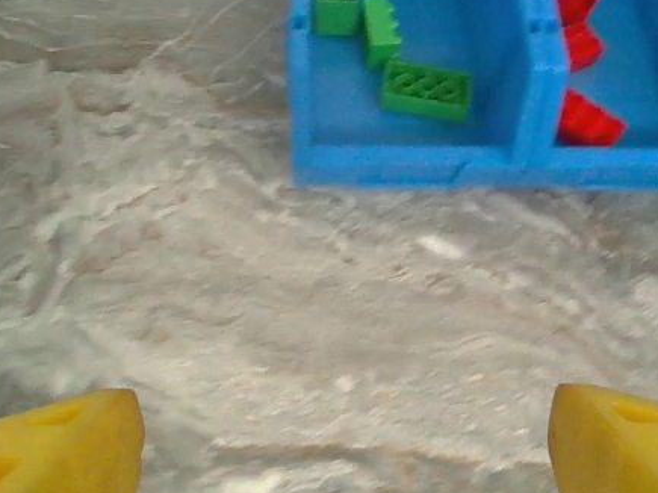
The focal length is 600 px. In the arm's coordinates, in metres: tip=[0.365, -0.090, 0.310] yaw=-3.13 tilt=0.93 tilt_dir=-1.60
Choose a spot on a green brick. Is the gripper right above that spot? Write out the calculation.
Green brick: at (413, 89)
Where the gripper would land: (319, 482)
Error right in the picture ≈ 0.066 m
Error up in the picture ≈ 0.265 m
Picture right, in the arm's axes = (cos(yaw), sin(yaw)) = (cos(-3.13), sin(-3.13)) = (-1.000, -0.012)
Picture up, in the arm's axes = (-sin(yaw), cos(yaw)) = (0.012, -1.000)
Move = error right · picture right + error up · picture up = 0.066 · (-1.000, -0.012) + 0.265 · (0.012, -1.000) = (-0.063, -0.266) m
Target = tip + move = (0.365, -0.090) + (-0.063, -0.266) = (0.302, -0.356) m
Length of the move = √((-0.063)² + (-0.266)²) = 0.273 m
Lined up (within 0.02 m)? 0.273 ≥ 0.02, so no
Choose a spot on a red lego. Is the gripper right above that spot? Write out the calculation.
Red lego: at (589, 124)
Where the gripper would land: (319, 482)
Error right in the picture ≈ 0.193 m
Error up in the picture ≈ 0.236 m
Picture right, in the arm's axes = (cos(yaw), sin(yaw)) = (cos(-3.13), sin(-3.13)) = (-1.000, -0.012)
Picture up, in the arm's axes = (-sin(yaw), cos(yaw)) = (0.012, -1.000)
Move = error right · picture right + error up · picture up = 0.193 · (-1.000, -0.012) + 0.236 · (0.012, -1.000) = (-0.190, -0.238) m
Target = tip + move = (0.365, -0.090) + (-0.190, -0.238) = (0.175, -0.328) m
Length of the move = √((-0.190)² + (-0.238)²) = 0.305 m
Lined up (within 0.02 m)? 0.305 ≥ 0.02, so no
